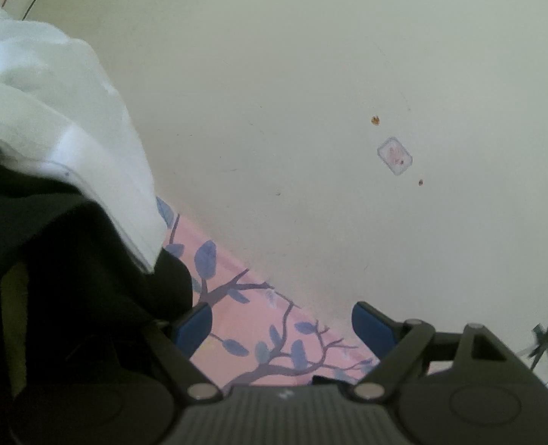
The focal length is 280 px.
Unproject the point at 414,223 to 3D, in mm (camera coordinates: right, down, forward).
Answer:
(147, 0, 268)

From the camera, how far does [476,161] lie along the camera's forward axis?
0.768 ft

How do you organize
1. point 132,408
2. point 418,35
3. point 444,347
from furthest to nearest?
point 418,35
point 444,347
point 132,408

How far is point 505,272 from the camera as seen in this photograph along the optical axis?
26.8 centimetres

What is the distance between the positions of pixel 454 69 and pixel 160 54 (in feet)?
1.005

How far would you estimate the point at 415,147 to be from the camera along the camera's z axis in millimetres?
241

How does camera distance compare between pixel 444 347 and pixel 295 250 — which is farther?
pixel 295 250

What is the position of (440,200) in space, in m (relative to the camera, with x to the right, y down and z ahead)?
(0.173, -0.025, 0.254)

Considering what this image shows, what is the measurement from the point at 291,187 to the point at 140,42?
242 millimetres

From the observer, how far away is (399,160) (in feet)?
0.814

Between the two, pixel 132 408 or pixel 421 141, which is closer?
pixel 132 408

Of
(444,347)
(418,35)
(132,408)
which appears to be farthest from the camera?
(418,35)

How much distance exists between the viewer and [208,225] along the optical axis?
303 mm

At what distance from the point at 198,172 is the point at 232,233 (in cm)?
7.4

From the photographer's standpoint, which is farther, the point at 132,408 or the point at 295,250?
the point at 295,250

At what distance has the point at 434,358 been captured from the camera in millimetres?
73

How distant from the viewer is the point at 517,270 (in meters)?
0.265

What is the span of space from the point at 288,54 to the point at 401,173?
158mm

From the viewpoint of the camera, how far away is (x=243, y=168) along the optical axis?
0.273 meters

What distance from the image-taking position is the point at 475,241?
0.862 ft

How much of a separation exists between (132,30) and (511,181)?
0.469 metres

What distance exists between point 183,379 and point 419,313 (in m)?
0.332

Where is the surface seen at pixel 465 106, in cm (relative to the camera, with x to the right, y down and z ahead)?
(19.3, -12.3, 21.8)
